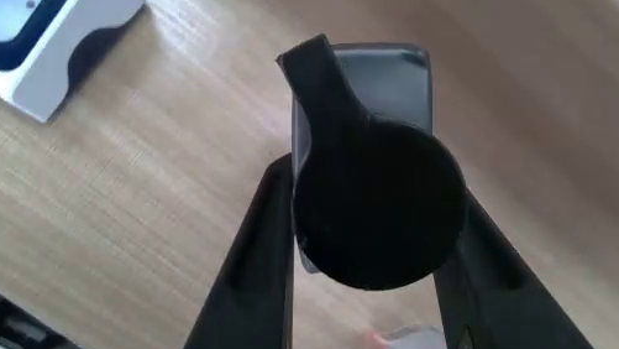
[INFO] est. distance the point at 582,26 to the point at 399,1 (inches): 6.6
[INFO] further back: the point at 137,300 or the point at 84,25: point at 137,300
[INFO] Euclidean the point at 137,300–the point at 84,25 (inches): 7.1
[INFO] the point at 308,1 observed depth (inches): 12.4
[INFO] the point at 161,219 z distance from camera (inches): 11.4
